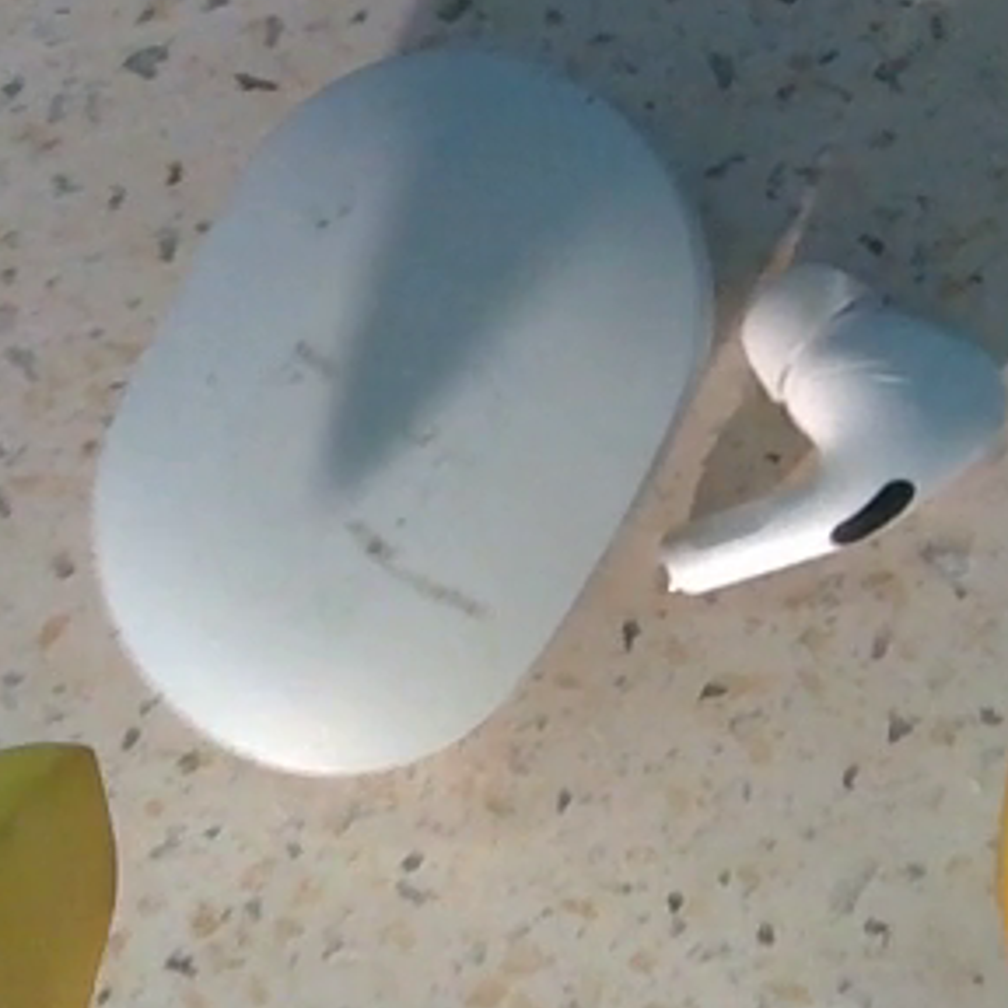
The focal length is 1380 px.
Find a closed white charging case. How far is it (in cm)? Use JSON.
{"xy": [393, 400], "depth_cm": 10.5}
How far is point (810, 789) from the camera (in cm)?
12.2
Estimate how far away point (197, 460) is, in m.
0.108
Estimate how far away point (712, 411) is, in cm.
12.5
